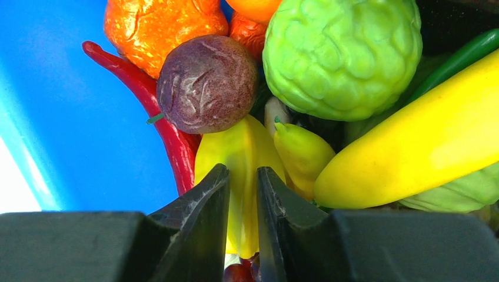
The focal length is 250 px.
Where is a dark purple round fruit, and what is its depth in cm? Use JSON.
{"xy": [208, 76], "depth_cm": 12.9}
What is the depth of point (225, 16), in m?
0.17
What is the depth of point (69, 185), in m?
0.12
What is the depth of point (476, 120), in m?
0.09
